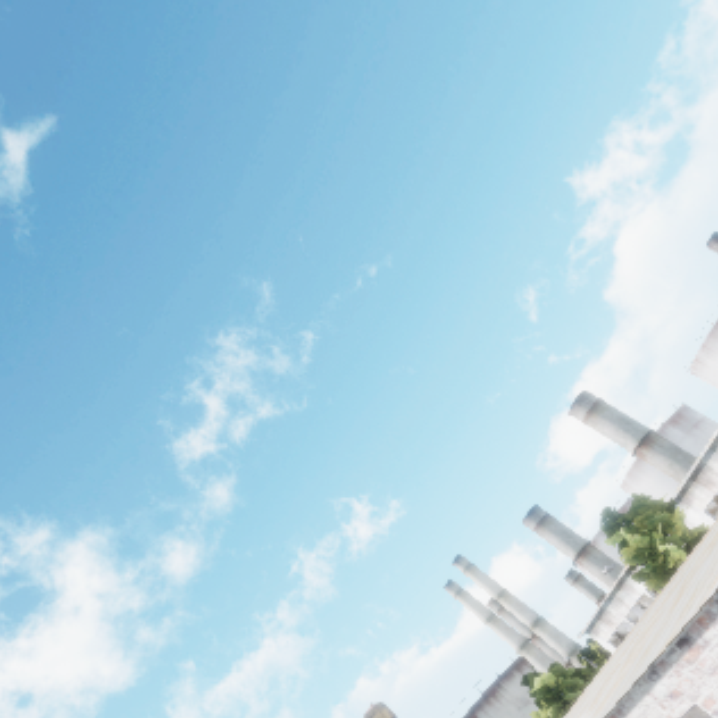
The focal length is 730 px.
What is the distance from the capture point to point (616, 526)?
32500mm

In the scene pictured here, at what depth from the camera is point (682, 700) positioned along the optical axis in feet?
32.7

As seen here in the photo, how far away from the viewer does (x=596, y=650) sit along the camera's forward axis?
3029 inches

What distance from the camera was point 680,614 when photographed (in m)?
10.4

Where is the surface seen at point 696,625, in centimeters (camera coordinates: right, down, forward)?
(435, 356, 930)

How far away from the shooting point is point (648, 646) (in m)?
11.6

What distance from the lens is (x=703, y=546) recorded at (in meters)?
14.4

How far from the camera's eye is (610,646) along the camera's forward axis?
6064 cm

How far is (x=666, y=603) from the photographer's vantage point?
45.2 feet

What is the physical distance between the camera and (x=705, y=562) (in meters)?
11.9
